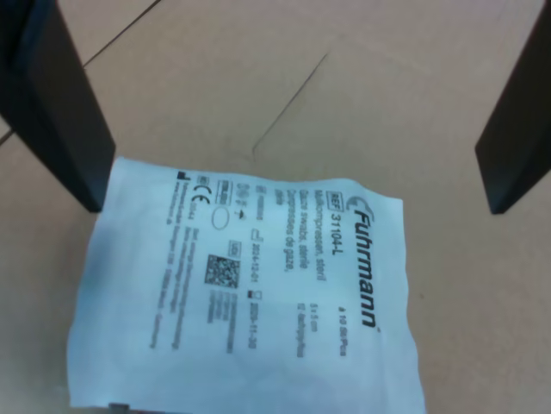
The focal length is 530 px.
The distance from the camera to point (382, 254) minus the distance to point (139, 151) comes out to -3.7 centimetres.
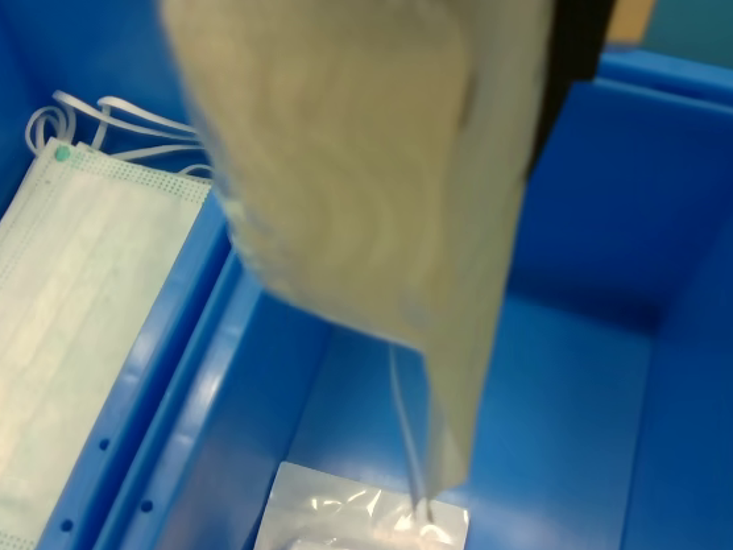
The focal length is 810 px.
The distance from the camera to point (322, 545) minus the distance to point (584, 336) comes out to -7.3 centimetres.
